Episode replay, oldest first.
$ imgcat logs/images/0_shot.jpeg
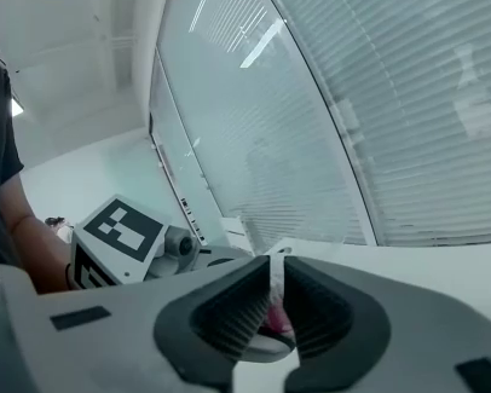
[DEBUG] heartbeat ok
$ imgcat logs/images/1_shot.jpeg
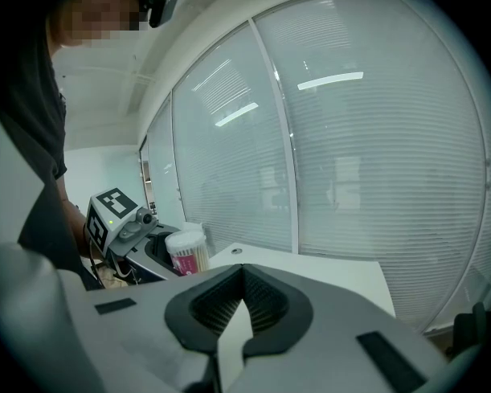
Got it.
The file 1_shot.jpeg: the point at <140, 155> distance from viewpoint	2130 millimeters
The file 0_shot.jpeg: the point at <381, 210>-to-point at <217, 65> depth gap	251 millimeters
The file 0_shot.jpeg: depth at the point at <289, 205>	686 millimeters
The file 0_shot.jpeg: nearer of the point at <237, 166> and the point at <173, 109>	the point at <237, 166>
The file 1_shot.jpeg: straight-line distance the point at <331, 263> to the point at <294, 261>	161 millimeters
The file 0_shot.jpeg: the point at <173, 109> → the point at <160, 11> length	746 millimeters
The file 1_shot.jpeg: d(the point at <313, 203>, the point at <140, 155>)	3237 millimeters
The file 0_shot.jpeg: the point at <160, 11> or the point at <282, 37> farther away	the point at <160, 11>
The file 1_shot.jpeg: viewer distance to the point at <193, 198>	970 millimeters
